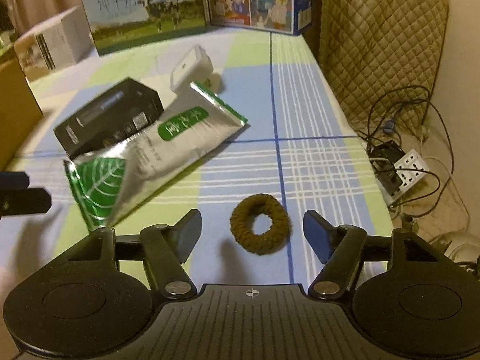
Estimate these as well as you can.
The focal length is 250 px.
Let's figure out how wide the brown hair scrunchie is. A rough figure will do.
47 mm
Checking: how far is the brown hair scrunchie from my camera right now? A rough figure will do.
200 mm
